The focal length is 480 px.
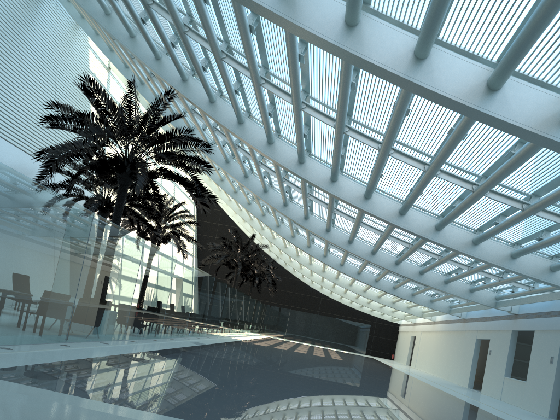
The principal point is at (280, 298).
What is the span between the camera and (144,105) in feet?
83.5

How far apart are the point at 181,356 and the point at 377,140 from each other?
6.54m

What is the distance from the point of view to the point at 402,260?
16654mm

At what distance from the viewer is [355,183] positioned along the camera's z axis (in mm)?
12010

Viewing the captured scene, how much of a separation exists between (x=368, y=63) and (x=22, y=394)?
5483mm

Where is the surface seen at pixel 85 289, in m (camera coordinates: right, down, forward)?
(-3.98, -0.19, 9.74)

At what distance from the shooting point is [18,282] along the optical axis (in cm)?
758

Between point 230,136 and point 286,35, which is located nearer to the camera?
point 286,35

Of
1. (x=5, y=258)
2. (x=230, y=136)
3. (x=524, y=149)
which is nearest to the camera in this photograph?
(x=524, y=149)

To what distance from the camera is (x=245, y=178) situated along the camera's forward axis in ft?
60.7

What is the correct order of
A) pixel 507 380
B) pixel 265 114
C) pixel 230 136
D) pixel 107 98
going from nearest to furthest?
pixel 265 114, pixel 107 98, pixel 230 136, pixel 507 380

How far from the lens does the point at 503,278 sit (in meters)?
14.4

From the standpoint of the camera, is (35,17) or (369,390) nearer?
(369,390)

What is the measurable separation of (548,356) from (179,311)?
11930mm

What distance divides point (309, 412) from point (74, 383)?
10.9 ft

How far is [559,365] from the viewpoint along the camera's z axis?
14.0 metres

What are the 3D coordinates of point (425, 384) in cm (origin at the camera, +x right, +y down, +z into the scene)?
(584, 342, 1910)

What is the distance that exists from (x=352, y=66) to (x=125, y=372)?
575cm

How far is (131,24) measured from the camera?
12.9 meters

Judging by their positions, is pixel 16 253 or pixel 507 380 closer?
pixel 16 253

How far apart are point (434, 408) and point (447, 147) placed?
19.8ft

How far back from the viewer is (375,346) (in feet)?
138

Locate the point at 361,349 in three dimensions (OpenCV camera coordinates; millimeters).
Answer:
(7012, 4374, 40892)
